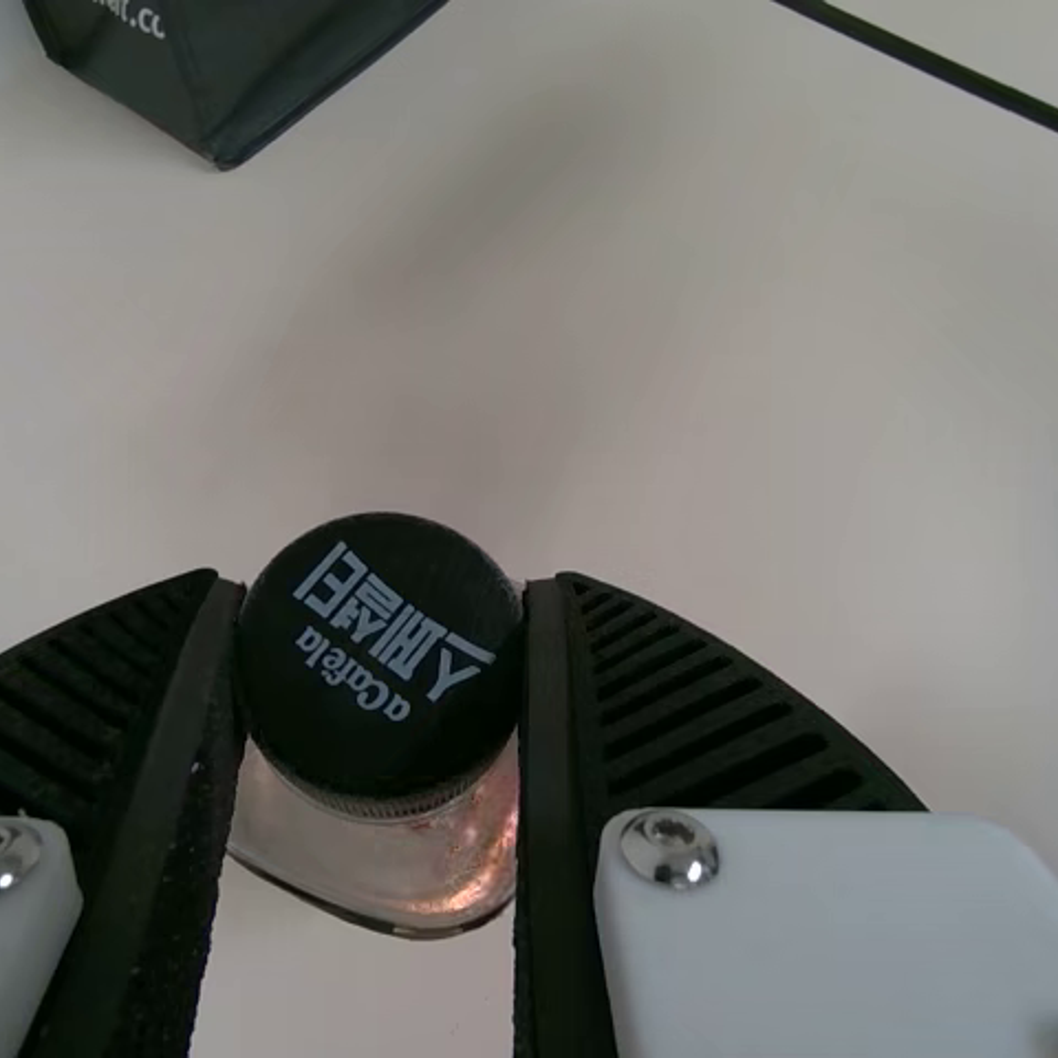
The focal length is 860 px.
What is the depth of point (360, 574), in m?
0.12
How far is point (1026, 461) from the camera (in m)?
0.35
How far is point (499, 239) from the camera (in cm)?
39.3
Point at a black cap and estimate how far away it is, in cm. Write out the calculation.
Position in the image: (380, 651)
Endpoints: (380, 514), (380, 816)
Size in the image = 816 - 514 = 302 px
Real size ≈ 4.1 cm
Depth = focal length · real size / size in the image = 860 · 4.1 / 302 = 11.7 cm
